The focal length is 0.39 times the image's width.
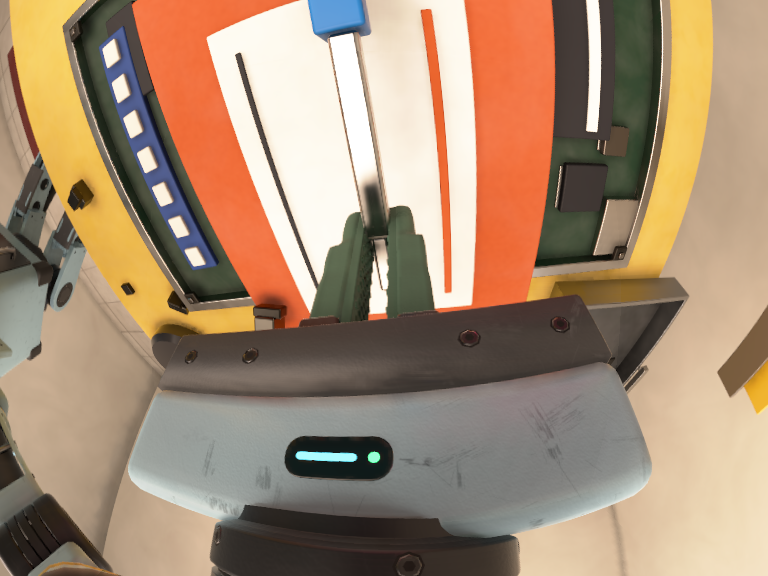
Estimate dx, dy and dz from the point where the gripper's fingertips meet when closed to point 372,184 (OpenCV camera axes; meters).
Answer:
(-0.004, -0.011, -0.031)

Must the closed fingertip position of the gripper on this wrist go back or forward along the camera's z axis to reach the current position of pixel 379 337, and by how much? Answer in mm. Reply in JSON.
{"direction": "back", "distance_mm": 85}

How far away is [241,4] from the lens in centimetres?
10.5

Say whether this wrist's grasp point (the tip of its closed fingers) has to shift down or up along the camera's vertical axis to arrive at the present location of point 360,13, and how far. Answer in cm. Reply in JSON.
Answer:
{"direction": "up", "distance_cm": 6.6}

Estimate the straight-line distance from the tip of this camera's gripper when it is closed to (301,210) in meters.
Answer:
0.081

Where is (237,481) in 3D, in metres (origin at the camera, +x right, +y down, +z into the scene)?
(-0.026, 0.035, 0.042)

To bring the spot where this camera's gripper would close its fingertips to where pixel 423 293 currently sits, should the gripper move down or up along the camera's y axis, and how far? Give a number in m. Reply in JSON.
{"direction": "down", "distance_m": 0.033}

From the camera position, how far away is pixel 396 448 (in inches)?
1.75

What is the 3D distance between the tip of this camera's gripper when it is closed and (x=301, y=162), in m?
0.077

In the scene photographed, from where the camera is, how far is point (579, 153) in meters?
0.214

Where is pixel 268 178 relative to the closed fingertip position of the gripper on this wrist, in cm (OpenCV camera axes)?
(-7.7, -4.3, 3.6)

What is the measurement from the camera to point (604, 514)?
2.879ft

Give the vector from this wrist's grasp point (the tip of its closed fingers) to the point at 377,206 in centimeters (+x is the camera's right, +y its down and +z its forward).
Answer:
(-0.2, -0.3, -2.6)

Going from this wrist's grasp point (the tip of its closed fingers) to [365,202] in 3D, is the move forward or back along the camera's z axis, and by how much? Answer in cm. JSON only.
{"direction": "back", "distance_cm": 2.7}

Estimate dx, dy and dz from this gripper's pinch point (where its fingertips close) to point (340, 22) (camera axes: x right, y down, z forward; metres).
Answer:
(-0.014, -0.064, -0.072)

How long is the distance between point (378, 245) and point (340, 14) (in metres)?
0.100

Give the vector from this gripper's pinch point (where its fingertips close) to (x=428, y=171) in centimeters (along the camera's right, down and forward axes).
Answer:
(2.9, -4.3, 3.1)

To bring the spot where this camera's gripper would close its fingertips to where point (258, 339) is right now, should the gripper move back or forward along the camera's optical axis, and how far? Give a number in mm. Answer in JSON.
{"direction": "back", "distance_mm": 79}
